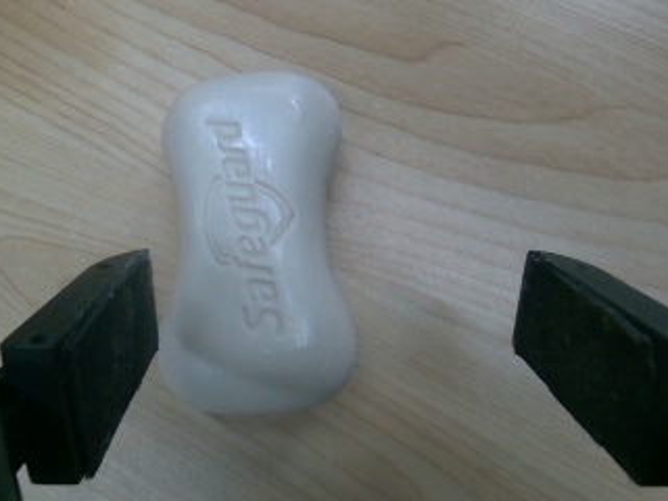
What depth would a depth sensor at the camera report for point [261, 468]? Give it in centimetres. Around 12.7 cm
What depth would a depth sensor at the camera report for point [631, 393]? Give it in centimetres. Around 7.0 cm
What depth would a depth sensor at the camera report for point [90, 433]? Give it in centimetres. Around 6.3 cm
